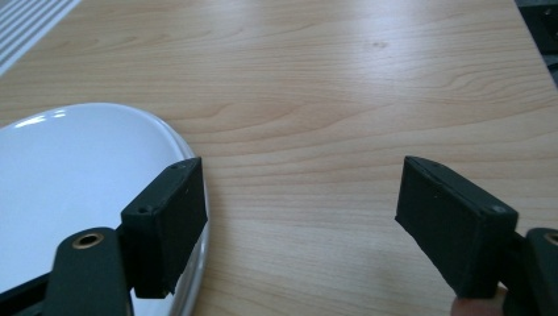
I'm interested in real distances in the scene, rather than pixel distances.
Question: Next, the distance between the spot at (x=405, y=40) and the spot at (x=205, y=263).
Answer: 0.203 m

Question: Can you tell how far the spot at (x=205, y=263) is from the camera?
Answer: 0.142 m

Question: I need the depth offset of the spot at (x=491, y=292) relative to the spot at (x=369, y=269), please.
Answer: -0.059 m

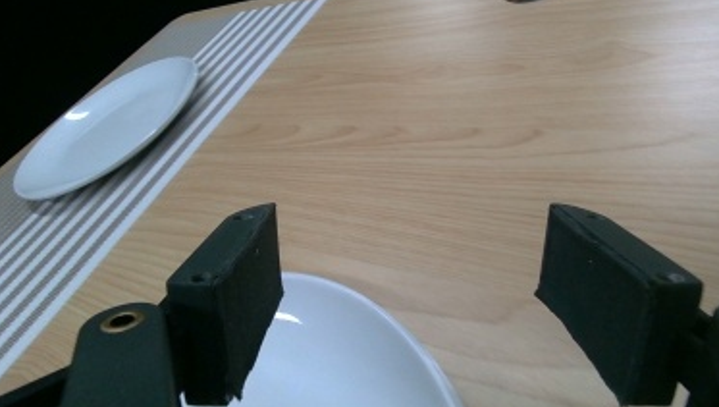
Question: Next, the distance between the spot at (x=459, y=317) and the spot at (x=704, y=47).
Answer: 0.191 m

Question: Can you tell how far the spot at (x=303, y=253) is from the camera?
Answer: 0.226 m

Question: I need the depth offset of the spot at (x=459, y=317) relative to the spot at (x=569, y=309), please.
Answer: 0.080 m

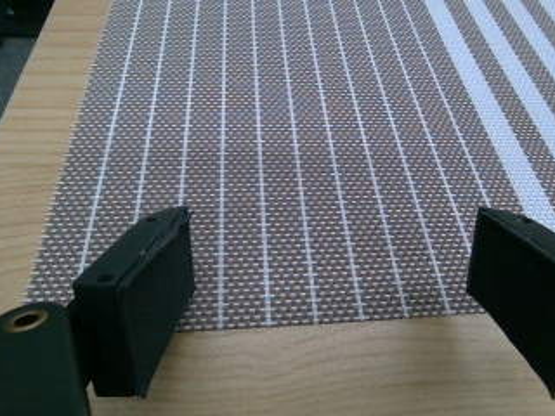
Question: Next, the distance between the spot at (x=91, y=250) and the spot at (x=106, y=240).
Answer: 0.005 m

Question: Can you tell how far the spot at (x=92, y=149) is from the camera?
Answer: 0.131 m

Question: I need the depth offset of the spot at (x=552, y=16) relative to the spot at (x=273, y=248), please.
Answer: 0.075 m

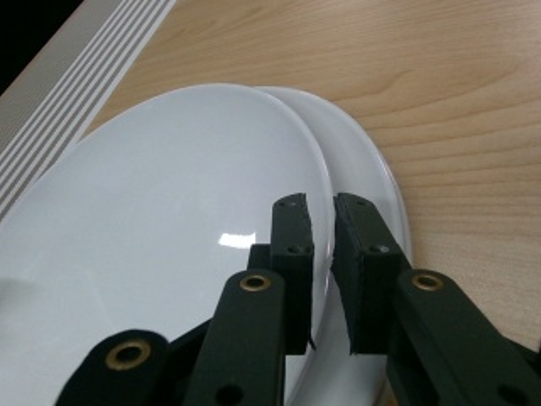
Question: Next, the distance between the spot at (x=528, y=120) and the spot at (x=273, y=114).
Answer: 0.098 m

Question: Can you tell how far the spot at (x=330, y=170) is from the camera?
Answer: 0.131 m

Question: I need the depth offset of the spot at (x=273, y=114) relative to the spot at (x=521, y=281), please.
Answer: 0.048 m

